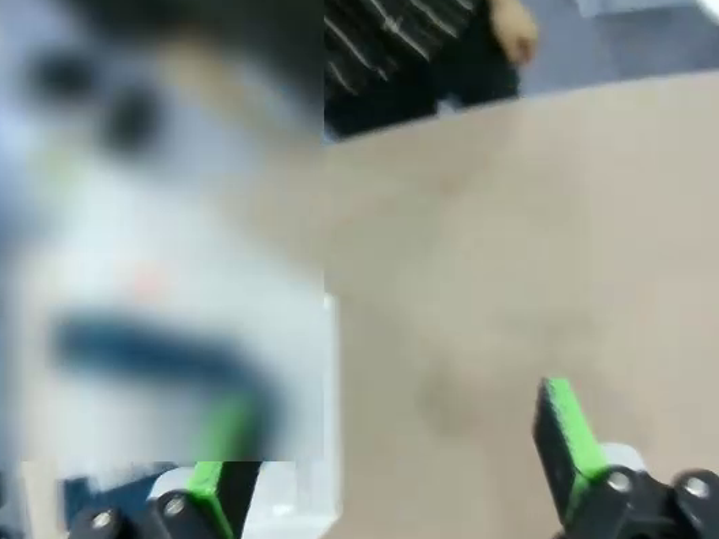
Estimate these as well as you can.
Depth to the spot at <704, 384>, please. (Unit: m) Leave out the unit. 0.363
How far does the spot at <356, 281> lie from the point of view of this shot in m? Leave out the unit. 0.557
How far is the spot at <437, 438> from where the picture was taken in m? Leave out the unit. 0.460
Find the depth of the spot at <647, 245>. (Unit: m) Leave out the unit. 0.426
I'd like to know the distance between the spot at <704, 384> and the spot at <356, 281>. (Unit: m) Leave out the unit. 0.379
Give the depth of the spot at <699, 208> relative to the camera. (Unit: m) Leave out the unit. 0.412
